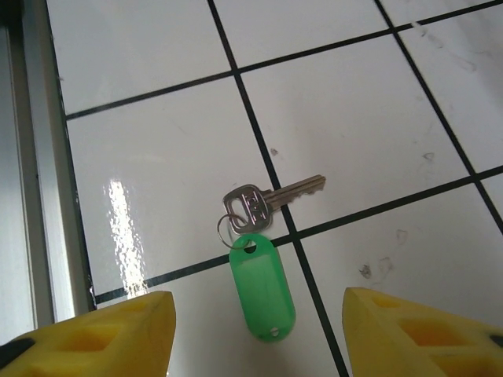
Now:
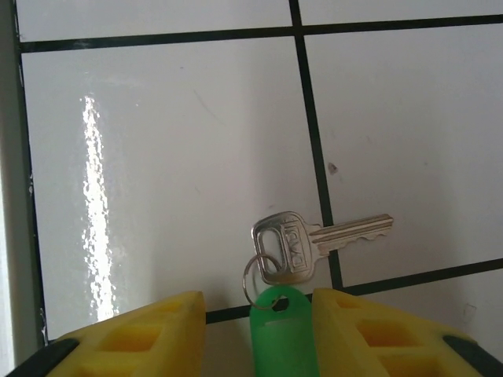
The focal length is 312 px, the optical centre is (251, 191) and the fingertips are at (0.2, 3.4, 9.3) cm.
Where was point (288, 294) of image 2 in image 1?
[255, 239]
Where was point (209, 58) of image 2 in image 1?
[181, 100]
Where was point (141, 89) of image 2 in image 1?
[140, 127]
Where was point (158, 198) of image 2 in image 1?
[157, 191]
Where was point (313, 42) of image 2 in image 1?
[247, 76]
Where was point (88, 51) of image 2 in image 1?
[106, 111]
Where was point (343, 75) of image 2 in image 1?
[270, 92]
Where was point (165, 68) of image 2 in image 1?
[154, 111]
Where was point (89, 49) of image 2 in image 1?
[106, 110]
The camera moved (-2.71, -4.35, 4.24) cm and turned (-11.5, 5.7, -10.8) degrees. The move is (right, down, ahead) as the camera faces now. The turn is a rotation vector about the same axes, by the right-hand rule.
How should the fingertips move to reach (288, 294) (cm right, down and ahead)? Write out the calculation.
In image 1: (255, 239)
Lens distortion: small
Corrected for the turn = (255, 239) rotated by (11.5, -5.7, 10.8) degrees = (221, 173)
Shift in y = 173 - 294 = -121 px
Pixels from centre = 173 - 191 = -18 px
Depth = (focal length * move down - pixels from centre * move ahead) / shift = (312 * (-4.35) - (-18) * 4.24) / (-121) = (-1357.2 - (-76.32)) / (-121) = -1280.88 / (-121) = 10.6 cm
Right of the camera = (x - centre x) * depth / focal length = (288 - 251) * 10.6 / 312 = 1.3 cm
Down from the camera = (y - centre y) * depth / focal length = (294 - 191) * 10.6 / 312 = 3.5 cm
From the fingertips = (right, down, depth) - fingertips = (1.3, 3.5, 10.6) - (0.2, 3.4, 9.3) = (1.1, 0.1, 1.3) cm
If I closed now, would that point be between the fingertips? maybe
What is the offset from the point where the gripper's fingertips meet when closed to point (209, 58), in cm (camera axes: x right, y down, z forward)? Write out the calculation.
In image 1: (181, 100)
Lens distortion: small
Corrected for the turn = (181, 100) rotated by (11.5, -5.7, 10.8) degrees = (167, 7)
Shift in y = 7 - 58 = -51 px
Pixels from centre = 7 - 191 = -184 px
Depth = (focal length * move down - pixels from centre * move ahead) / shift = (312 * (-4.35) - (-184) * 4.24) / (-51) = (-1357.2 - (-780.16)) / (-51) = -577.04 / (-51) = 11.3 cm
Right of the camera = (x - centre x) * depth / focal length = (209 - 251) * 11.3 / 312 = -1.5 cm
Down from the camera = (y - centre y) * depth / focal length = (58 - 191) * 11.3 / 312 = -4.8 cm
From the fingertips = (right, down, depth) - fingertips = (-1.5, -4.8, 11.3) - (0.2, 3.4, 9.3) = (-1.7, -8.2, 2.0) cm
If I closed now, would that point be between the fingertips? no
